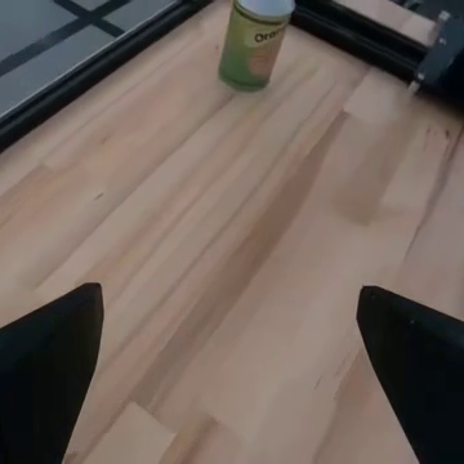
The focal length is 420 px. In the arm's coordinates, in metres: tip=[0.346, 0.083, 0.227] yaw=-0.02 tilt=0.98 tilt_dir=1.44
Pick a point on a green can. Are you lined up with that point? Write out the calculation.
Green can: pixel (254, 30)
Going straight down, the gripper lands at: (166, 451)
Offset right in the image ≈ 0.070 m
Offset up in the image ≈ 0.403 m
Image right, in the arm's axes = (cos(yaw), sin(yaw)) = (cos(-0.02), sin(-0.02)) = (1.000, -0.020)
Image up, in the arm's axes = (-sin(yaw), cos(yaw)) = (0.020, 1.000)
Move = offset right × image right + offset up × image up = 0.070 × (1.000, -0.020) + 0.403 × (0.020, 1.000) = (0.078, 0.402) m
Target = tip + move = (0.346, 0.083) + (0.078, 0.402) = (0.424, 0.485) m
Distance to move = √(0.078² + 0.402²) = 0.409 m
Lined up (within 0.02 m)? 0.409 ≥ 0.02, so no
